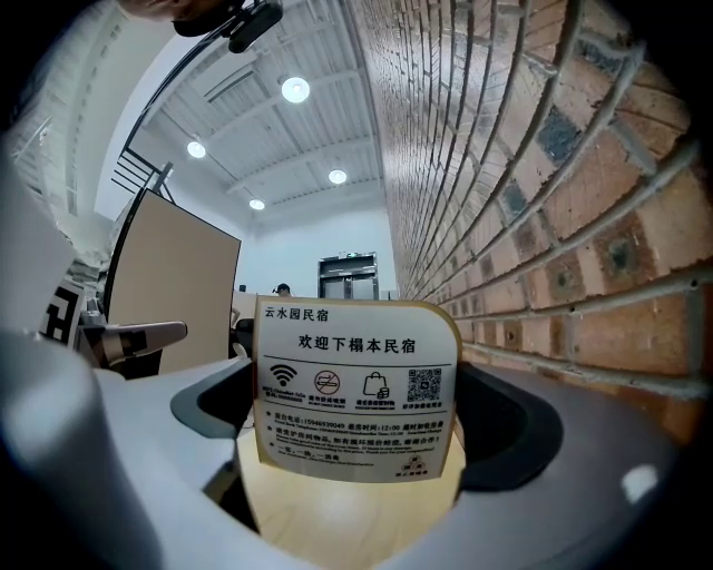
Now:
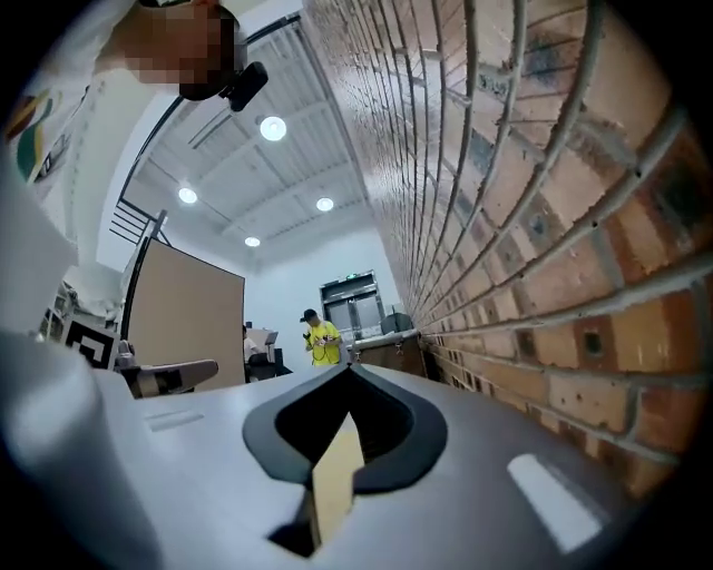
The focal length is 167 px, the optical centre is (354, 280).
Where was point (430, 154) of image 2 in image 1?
[479, 129]
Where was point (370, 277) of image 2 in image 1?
[371, 259]
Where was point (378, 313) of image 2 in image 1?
[372, 296]
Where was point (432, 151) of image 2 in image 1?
[483, 126]
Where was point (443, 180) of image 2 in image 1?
[491, 164]
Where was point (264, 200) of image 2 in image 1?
[275, 163]
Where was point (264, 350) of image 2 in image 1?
[252, 316]
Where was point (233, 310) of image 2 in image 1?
[224, 273]
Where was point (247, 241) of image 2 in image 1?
[252, 203]
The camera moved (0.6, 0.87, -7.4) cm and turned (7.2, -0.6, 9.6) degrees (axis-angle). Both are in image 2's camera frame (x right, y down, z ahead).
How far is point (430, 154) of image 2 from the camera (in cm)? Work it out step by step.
Match in image 1: (479, 129)
Lens distortion: too large to triangulate
Depth ≈ 28.5 cm
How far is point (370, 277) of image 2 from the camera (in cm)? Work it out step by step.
Match in image 1: (371, 259)
Lens distortion: small
Without the rotation = (371, 259) rotated by (-7.2, 0.6, -9.6) degrees = (371, 277)
Parallax in x = 371 - 370 = 1 px, too small to triangulate
Depth ≈ 508.8 cm
